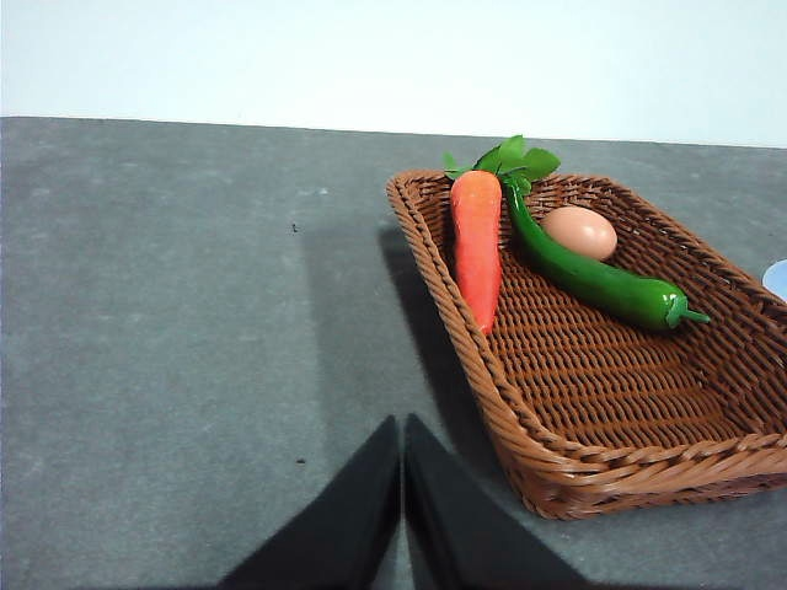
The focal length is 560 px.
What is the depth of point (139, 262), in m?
0.41
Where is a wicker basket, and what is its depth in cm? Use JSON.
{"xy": [610, 417], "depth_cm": 29.9}
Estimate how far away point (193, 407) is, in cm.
29.2
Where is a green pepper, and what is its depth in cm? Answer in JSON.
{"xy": [652, 304], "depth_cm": 34.6}
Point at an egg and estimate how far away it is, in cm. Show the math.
Location: (578, 228)
Edge pixels: (547, 213), (615, 247)
Size in pixels = √((615 − 547)² + (247 − 213)²) = 76 px
Physical size ≈ 5.7 cm
Depth = focal length × physical size / size in pixels = 560 × 5.7 / 76 = 42.0 cm
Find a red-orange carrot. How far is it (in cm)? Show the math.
Location: (476, 193)
Edge pixels: (455, 251), (497, 251)
Size in pixels = 497 − 455 = 42 px
Physical size ≈ 2.8 cm
Depth = focal length × physical size / size in pixels = 560 × 2.8 / 42 = 37.3 cm
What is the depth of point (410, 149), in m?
0.69
